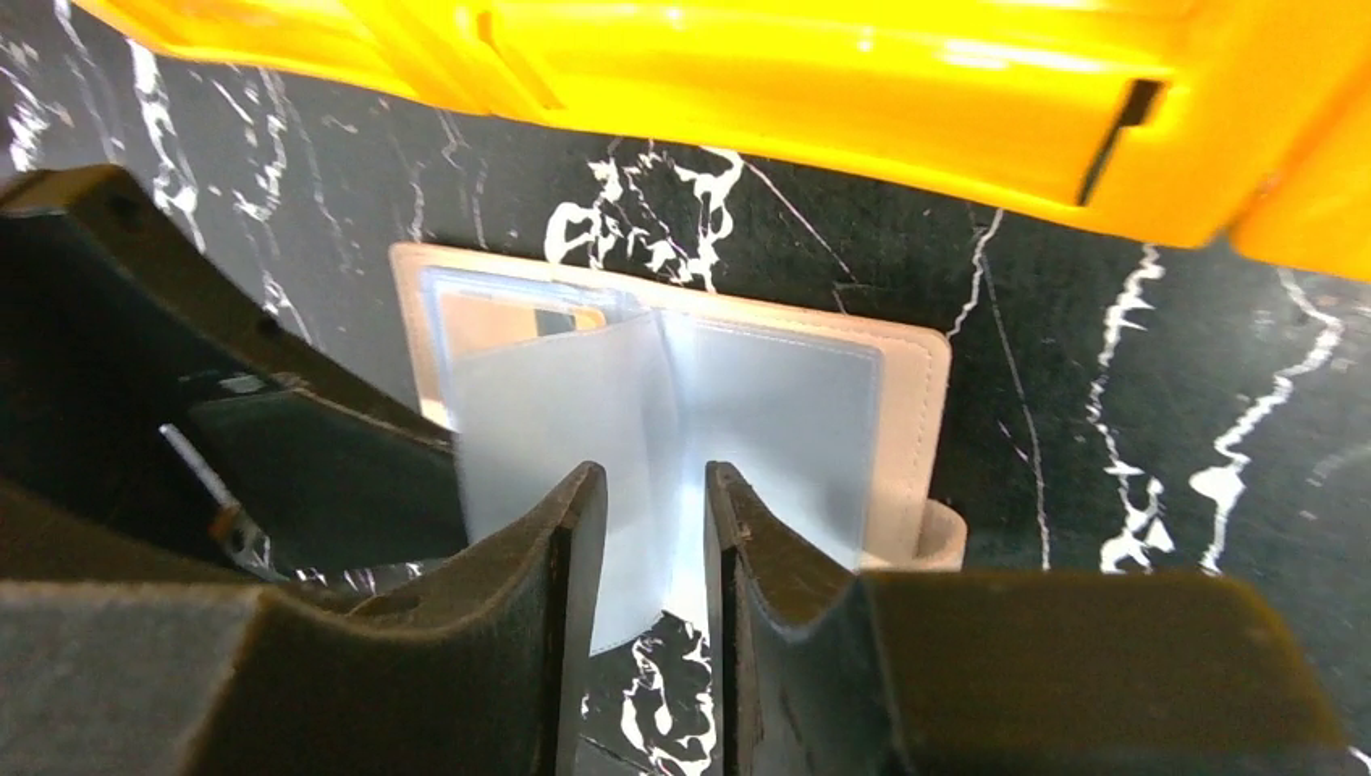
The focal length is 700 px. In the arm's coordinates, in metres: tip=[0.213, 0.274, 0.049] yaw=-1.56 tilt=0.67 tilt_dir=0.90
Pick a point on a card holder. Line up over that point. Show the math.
Card holder: at (631, 372)
Going straight down, the gripper lands at: (722, 415)
Gap right in the picture ≈ -0.019 m
Gap up in the picture ≈ 0.012 m
Picture right, in the arm's axes = (cos(yaw), sin(yaw)) = (cos(-1.56), sin(-1.56)) = (0.011, -1.000)
Picture up, in the arm's axes = (-sin(yaw), cos(yaw)) = (1.000, 0.011)
Move = gap right · picture right + gap up · picture up = -0.019 · (0.011, -1.000) + 0.012 · (1.000, 0.011) = (0.012, 0.019) m
Target = tip + move = (0.213, 0.274) + (0.012, 0.019) = (0.225, 0.293) m
Distance to move = √(0.012² + 0.019²) = 0.022 m
Lined up before moving (within 0.02 m)? 0.022 ≥ 0.02, so no
